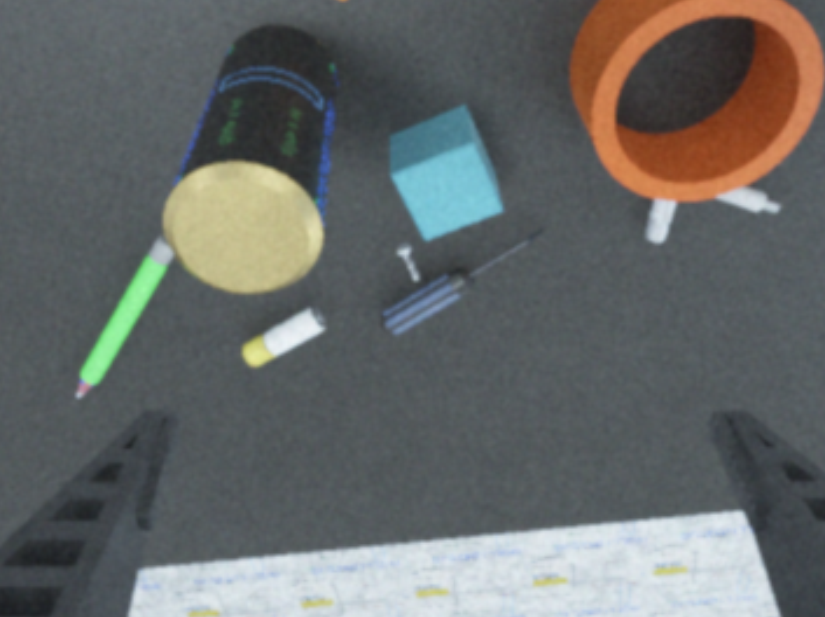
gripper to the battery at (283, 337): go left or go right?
Left.
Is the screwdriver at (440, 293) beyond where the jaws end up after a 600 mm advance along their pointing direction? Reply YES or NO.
NO.
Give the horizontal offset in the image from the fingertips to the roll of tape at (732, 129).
148 mm right.
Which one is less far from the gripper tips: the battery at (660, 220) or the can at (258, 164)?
The can.
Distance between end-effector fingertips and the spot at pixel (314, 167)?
146 mm.
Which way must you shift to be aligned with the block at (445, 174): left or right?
Right.
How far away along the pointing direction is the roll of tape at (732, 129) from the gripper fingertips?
232 mm.
